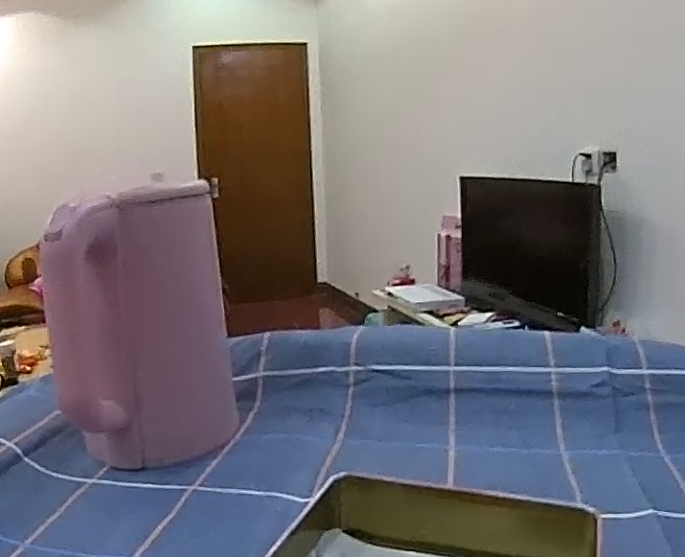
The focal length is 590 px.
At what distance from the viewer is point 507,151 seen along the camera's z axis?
225.5 cm

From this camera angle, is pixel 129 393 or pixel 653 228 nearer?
pixel 129 393

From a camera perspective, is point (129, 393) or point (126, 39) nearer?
point (129, 393)

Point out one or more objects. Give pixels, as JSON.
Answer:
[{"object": "tin", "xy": [587, 534]}]

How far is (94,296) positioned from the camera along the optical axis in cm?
39.8

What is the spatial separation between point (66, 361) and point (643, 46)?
1.745 metres

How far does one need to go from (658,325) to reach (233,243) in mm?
3394

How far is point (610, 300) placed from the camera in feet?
5.706

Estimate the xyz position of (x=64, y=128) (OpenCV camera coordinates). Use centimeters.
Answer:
(-199.7, -119.8, 389.1)

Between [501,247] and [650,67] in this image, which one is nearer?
[650,67]

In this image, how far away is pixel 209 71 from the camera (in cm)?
420.8

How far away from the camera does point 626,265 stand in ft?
5.494

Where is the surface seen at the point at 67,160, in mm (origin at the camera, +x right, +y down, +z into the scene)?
(-1975, -956, 3922)

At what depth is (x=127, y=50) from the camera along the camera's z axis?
3.986 meters

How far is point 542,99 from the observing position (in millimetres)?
1996

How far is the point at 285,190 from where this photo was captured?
453.4cm

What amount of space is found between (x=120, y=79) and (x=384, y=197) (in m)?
2.203

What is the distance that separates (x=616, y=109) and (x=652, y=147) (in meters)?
0.197
